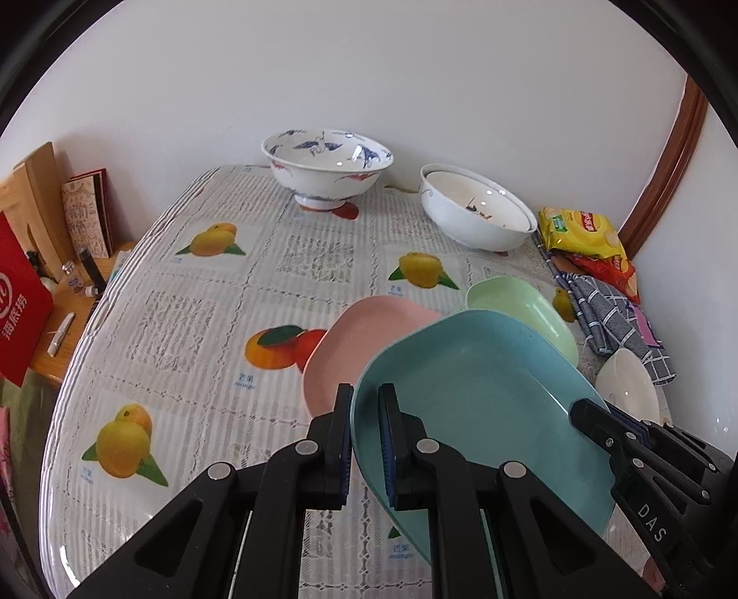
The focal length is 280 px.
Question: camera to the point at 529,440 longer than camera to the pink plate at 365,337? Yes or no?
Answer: No.

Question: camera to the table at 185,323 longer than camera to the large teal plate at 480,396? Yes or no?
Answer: Yes.

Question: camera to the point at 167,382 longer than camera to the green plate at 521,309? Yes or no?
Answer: No.

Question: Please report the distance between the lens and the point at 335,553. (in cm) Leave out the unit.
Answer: 14.0

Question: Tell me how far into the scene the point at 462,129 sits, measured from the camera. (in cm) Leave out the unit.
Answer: 38.9

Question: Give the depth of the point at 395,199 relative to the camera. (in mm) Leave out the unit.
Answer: 433

